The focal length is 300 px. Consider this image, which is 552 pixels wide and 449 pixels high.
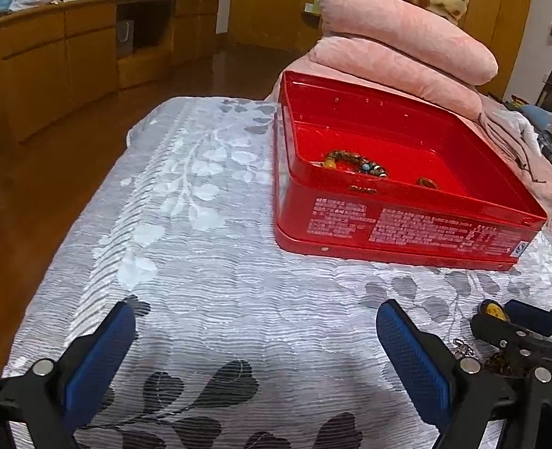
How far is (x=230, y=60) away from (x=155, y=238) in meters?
2.77

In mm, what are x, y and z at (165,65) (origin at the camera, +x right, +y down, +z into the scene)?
(-761, -1115, 1803)

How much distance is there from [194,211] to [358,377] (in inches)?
6.20

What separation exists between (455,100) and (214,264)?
1.01 meters

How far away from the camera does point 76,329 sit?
128mm

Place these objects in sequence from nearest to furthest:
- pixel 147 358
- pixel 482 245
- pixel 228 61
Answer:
1. pixel 147 358
2. pixel 482 245
3. pixel 228 61

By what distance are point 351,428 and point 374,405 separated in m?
0.02

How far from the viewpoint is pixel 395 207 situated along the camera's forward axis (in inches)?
6.95

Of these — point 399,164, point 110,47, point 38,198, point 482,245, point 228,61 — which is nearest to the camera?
point 482,245

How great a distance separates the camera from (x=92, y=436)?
0.09 meters

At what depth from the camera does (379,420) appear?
12.5 centimetres

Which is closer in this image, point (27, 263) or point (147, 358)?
point (147, 358)

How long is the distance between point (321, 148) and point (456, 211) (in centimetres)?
18.6

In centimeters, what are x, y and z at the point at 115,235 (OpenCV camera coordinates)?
(-10.8, 0.8, 18.3)

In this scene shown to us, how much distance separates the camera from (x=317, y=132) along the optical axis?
36.1 centimetres

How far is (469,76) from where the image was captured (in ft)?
2.52

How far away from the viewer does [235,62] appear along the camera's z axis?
8.102ft

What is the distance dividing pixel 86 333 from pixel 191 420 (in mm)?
71

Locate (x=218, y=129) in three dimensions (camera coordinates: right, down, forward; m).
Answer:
(-0.063, -0.106, 0.321)

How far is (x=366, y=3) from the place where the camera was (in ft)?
2.36

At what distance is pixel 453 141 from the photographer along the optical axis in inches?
13.78

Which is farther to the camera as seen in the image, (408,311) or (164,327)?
(408,311)

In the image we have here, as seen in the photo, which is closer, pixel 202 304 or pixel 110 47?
pixel 202 304
